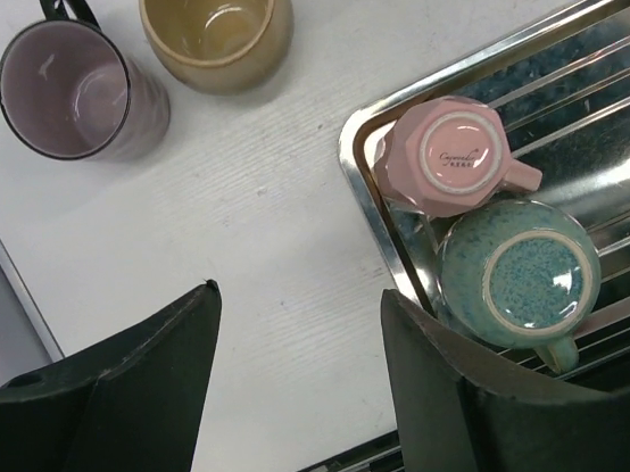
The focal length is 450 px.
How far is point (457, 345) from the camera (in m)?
0.094
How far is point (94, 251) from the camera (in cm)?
38.7
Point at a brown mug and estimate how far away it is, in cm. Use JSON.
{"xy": [217, 25], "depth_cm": 34.8}
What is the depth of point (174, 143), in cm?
37.3
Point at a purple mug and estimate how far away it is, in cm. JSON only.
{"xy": [76, 99], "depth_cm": 36.7}
